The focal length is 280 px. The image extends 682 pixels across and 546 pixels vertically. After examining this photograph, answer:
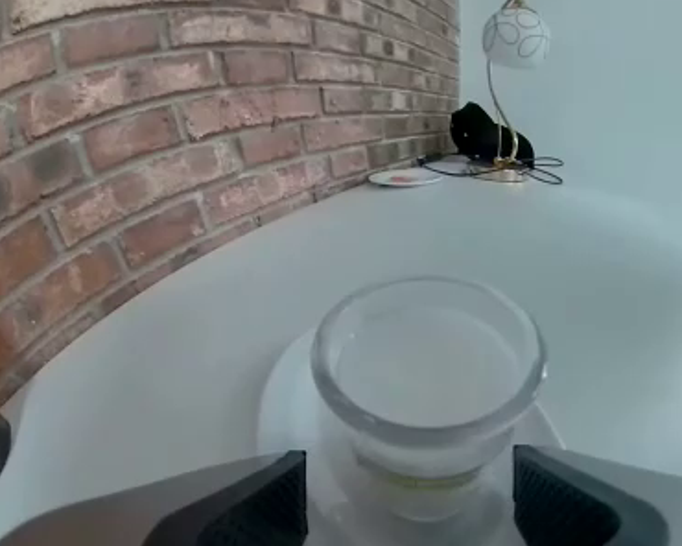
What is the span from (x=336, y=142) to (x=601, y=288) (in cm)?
48.7

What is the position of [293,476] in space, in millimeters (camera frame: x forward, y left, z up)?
(73, 18, -61)

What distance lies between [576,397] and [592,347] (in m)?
0.051

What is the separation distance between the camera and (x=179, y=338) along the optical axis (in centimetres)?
23.3

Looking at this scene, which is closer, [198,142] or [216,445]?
[216,445]

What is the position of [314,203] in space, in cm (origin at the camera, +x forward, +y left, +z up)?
(51.0, 4.9, 12.3)

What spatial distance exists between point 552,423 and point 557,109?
994 mm

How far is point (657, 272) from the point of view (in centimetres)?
18.8

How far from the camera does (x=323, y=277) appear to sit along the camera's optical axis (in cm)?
27.6

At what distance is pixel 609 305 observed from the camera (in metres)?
0.164

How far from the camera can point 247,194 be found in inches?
16.37

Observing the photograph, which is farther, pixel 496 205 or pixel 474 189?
pixel 474 189

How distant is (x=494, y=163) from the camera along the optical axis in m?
0.579

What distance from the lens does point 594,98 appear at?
56.9 centimetres

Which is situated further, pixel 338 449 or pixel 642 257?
pixel 642 257

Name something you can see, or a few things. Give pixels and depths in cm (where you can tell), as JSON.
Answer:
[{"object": "cup", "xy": [428, 377]}, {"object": "worktop", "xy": [640, 296], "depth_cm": 16.3}, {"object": "brick wall", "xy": [161, 94]}, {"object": "table lamp", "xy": [515, 39]}]

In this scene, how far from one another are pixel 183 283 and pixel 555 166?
98.5 cm

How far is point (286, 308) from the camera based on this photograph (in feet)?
0.786
